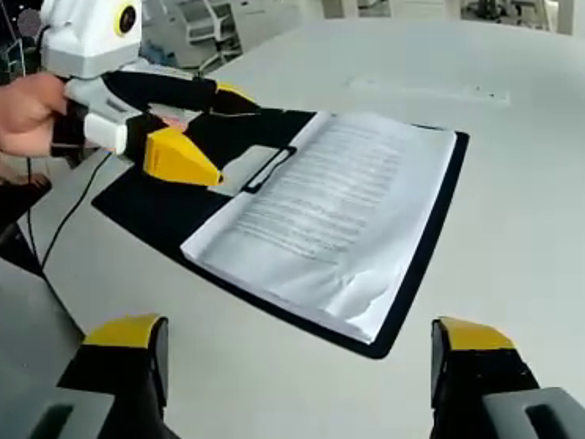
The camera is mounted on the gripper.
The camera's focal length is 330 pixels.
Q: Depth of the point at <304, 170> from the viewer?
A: 15.2 inches.
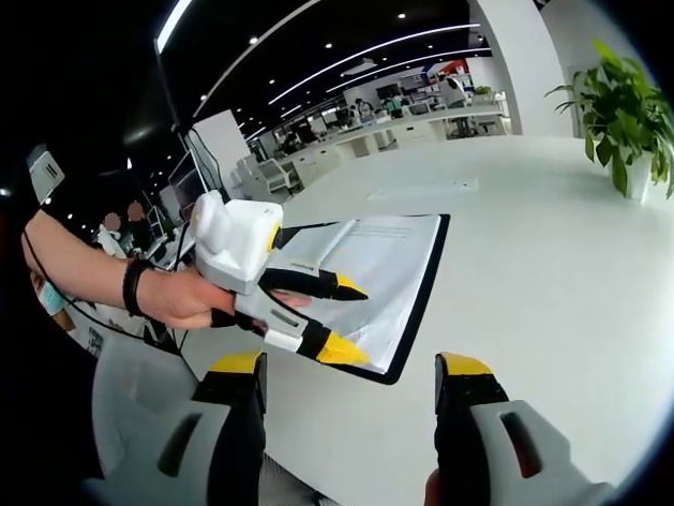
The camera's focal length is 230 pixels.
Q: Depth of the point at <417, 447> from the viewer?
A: 5.0 inches.
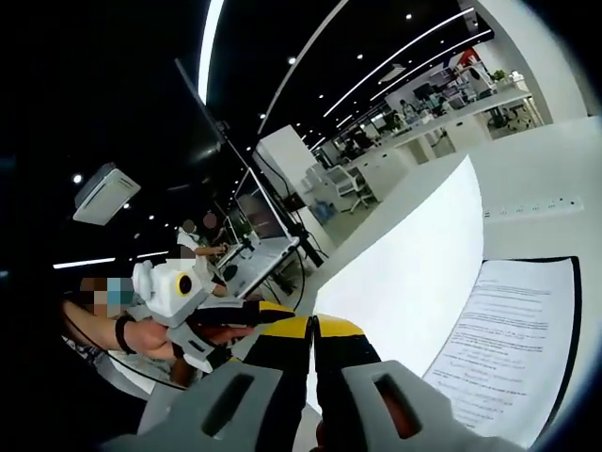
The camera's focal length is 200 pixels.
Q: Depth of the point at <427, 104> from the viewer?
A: 153.6 inches.
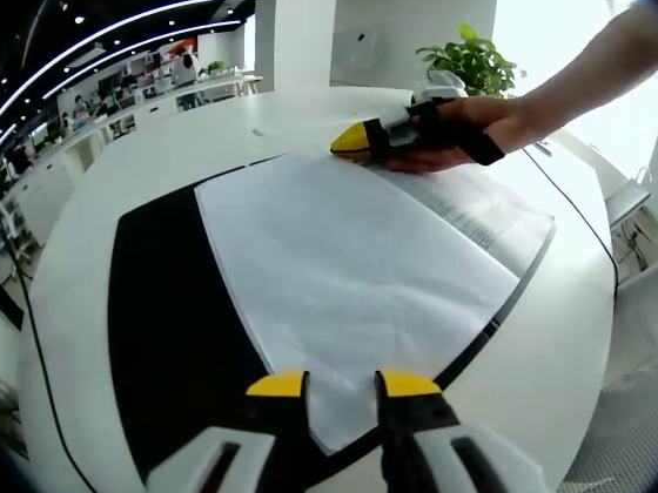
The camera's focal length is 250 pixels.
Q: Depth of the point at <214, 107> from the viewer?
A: 27.1 inches.
